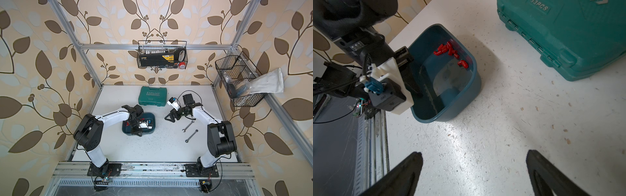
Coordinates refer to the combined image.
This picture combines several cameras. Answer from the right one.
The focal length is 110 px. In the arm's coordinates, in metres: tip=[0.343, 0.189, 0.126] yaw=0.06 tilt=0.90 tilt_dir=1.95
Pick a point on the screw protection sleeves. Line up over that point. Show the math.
Screw protection sleeves: pixel (451, 50)
Going straight down, the gripper lands at: (497, 150)
Gap right in the picture ~ -0.108 m
Gap up in the picture ~ 0.236 m
Picture right, in the arm's axes = (cos(yaw), sin(yaw)) = (cos(0.06), sin(0.06)) = (0.998, 0.060)
Picture up, in the arm's axes = (-sin(yaw), cos(yaw)) = (-0.060, 0.998)
Move = gap right * picture right + gap up * picture up = -0.108 * (0.998, 0.060) + 0.236 * (-0.060, 0.998) = (-0.122, 0.229) m
New position = tip + move = (0.343, 0.189) + (-0.122, 0.229) = (0.221, 0.418) m
Distance to move = sqrt((-0.122)**2 + 0.229**2) = 0.259 m
Lined up before the move (within 0.02 m)? 0.259 >= 0.02, so no
